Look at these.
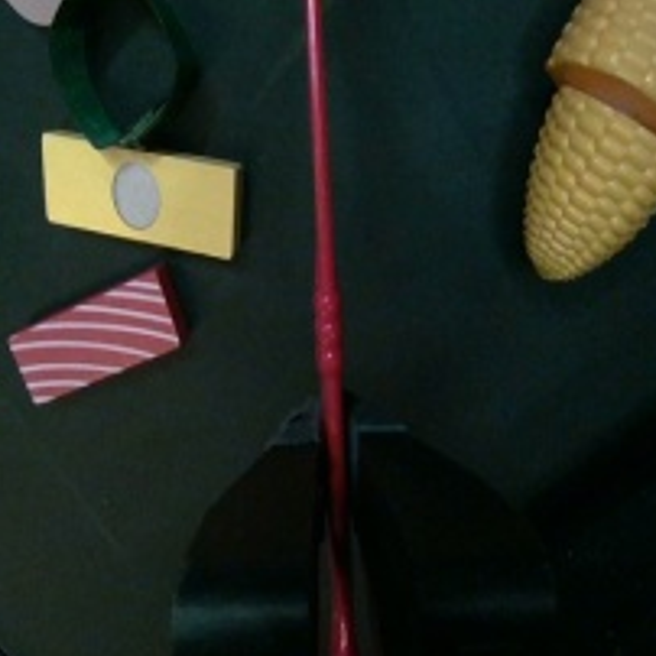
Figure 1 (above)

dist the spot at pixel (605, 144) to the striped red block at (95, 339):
7.4 in.
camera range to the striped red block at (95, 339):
8.2 in.
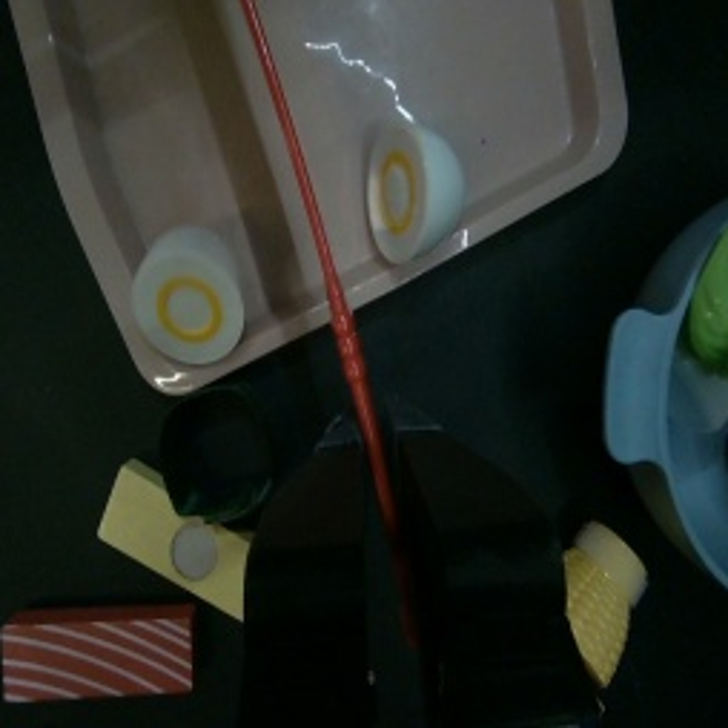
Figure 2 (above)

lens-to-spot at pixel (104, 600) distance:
8.0 in.
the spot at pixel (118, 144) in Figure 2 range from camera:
7.2 in.
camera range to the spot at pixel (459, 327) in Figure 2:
8.0 in.
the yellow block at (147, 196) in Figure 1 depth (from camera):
7.4 in.
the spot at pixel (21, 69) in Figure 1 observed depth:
7.6 in.
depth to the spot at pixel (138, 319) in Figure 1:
8.0 in.
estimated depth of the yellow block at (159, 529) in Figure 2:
7.6 in.
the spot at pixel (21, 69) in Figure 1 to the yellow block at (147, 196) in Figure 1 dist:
2.5 in.
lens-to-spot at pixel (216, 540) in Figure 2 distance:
7.7 in.
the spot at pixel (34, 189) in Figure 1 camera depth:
8.0 in.
